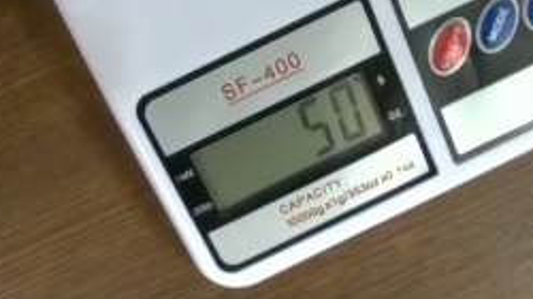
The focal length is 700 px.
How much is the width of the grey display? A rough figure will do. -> Approximately 17 mm.
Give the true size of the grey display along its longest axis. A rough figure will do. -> Approximately 51 mm.
